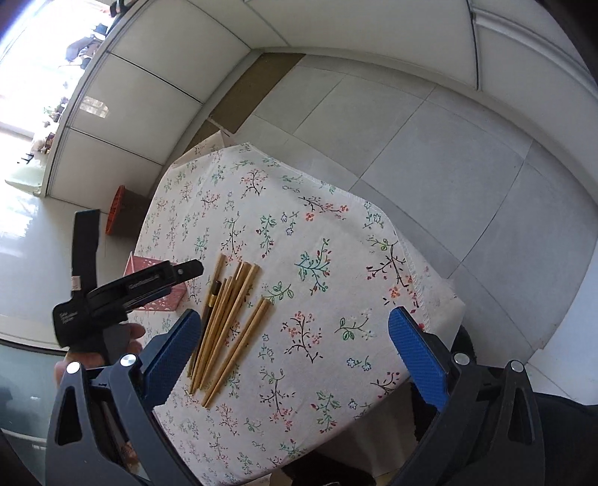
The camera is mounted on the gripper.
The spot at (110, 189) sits 93.9 centimetres from the camera.
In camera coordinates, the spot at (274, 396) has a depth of 23.3 centimetres.
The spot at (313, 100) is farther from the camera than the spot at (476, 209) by 29.9 centimetres.
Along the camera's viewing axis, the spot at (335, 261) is 22.3 centimetres out.
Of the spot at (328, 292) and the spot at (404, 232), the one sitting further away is the spot at (404, 232).
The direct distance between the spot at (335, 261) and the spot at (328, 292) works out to 3.1 centimetres.
